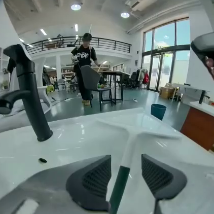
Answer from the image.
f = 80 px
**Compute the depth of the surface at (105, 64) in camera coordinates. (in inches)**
237.3 inches

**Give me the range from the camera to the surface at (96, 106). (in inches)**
67.9 inches

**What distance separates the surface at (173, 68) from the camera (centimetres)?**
265.7 centimetres

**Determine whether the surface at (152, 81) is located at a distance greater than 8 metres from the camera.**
no

